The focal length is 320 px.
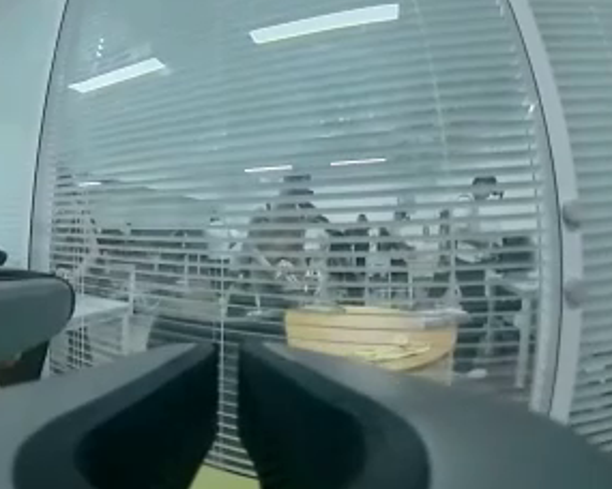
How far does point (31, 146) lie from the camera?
0.633 meters

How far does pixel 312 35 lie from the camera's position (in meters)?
0.488

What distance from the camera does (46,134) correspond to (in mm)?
626

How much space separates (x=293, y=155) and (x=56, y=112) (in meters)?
0.649

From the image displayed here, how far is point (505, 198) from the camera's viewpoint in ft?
1.456

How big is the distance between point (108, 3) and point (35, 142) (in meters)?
0.431

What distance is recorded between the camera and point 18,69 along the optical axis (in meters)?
0.658

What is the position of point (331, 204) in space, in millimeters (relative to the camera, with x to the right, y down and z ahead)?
(40, -60, 500)

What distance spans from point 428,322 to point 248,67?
1.673 feet

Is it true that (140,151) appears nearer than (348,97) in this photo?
No

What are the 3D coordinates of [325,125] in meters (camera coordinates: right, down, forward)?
(0.035, -0.186, 0.494)

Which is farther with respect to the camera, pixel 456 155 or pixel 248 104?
pixel 248 104

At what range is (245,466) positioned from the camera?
56.0 cm

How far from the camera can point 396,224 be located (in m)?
0.480

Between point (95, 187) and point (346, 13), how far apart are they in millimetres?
624

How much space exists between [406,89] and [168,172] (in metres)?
0.443

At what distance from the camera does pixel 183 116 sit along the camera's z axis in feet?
1.799

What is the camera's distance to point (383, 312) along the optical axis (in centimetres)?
49.2

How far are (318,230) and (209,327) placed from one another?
0.263 m

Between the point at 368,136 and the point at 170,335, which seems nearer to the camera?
the point at 368,136

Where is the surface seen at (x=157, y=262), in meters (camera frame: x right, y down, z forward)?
(-0.280, 0.042, 0.581)
